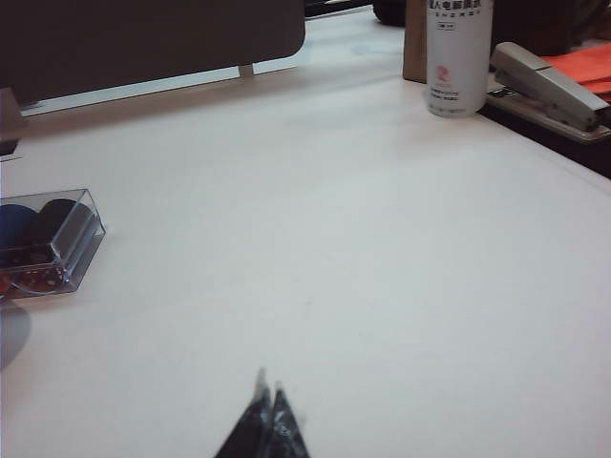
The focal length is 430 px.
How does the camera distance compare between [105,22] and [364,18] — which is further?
[364,18]

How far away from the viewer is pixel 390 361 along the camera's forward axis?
242mm

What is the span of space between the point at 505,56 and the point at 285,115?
25.9 cm

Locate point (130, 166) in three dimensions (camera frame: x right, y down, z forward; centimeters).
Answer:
(-19.5, -6.6, 47.0)

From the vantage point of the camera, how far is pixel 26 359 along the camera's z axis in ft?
0.872

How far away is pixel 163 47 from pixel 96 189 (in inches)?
11.54

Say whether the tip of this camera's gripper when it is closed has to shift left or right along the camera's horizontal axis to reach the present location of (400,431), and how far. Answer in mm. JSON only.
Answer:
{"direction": "right", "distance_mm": 52}

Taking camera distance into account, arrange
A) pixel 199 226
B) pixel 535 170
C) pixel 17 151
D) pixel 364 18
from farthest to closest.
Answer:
1. pixel 364 18
2. pixel 17 151
3. pixel 535 170
4. pixel 199 226

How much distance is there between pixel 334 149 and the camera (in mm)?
462

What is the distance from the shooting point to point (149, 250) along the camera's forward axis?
345 mm

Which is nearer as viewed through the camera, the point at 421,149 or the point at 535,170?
the point at 535,170

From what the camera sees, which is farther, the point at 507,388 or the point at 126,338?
the point at 126,338

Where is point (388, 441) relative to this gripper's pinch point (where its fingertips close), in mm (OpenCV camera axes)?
(45, 64, 111)

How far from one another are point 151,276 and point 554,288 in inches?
10.80

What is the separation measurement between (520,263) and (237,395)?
0.203 meters

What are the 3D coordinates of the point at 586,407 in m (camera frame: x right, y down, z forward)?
(0.134, 0.087, 0.210)

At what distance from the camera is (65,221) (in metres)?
0.312

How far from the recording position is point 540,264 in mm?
294

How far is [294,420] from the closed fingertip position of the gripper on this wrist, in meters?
0.137

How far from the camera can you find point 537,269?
29.1 cm

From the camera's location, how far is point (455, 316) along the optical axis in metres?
0.264

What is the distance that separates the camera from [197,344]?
0.264m

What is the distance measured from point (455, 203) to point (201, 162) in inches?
10.31

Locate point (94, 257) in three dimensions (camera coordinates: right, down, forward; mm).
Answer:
(-170, 23, 344)

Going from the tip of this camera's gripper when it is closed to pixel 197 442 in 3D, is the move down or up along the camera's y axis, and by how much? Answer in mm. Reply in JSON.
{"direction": "down", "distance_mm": 68}

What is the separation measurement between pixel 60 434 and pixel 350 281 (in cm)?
18.5

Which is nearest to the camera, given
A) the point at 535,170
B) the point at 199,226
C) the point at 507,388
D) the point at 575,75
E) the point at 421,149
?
the point at 507,388
